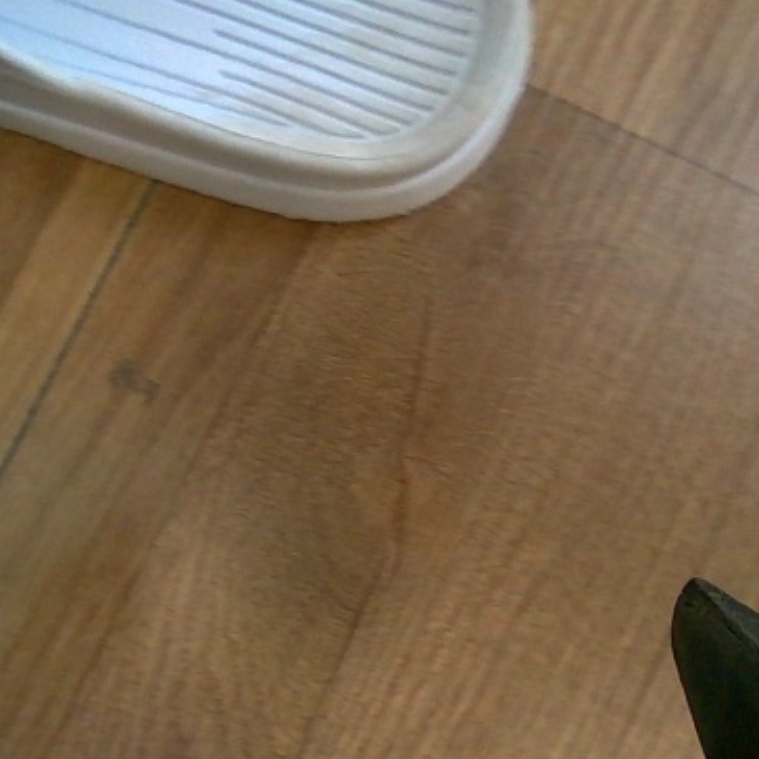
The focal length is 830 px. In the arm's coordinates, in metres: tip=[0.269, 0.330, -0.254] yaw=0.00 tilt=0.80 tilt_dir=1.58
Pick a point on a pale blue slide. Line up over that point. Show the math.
Pale blue slide: at (222, 30)
Where the gripper would land: (298, 620)
Gap right in the picture ≈ -0.019 m
Gap up in the picture ≈ 0.128 m
Picture right, in the arm's axes = (cos(yaw), sin(yaw)) = (cos(0.00), sin(0.00)) = (1.000, 0.000)
Picture up, in the arm's axes = (-sin(yaw), cos(yaw)) = (0.000, 1.000)
Move = gap right × picture right + gap up × picture up = -0.019 × (1.000, 0.000) + 0.128 × (0.000, 1.000) = (-0.019, 0.128) m
New position = tip + move = (0.269, 0.330) + (-0.019, 0.128) = (0.250, 0.458) m
Length of the move = √((-0.019)² + 0.128²) = 0.129 m
Lined up before the move (within 0.02 m)? 0.129 ≥ 0.02, so no
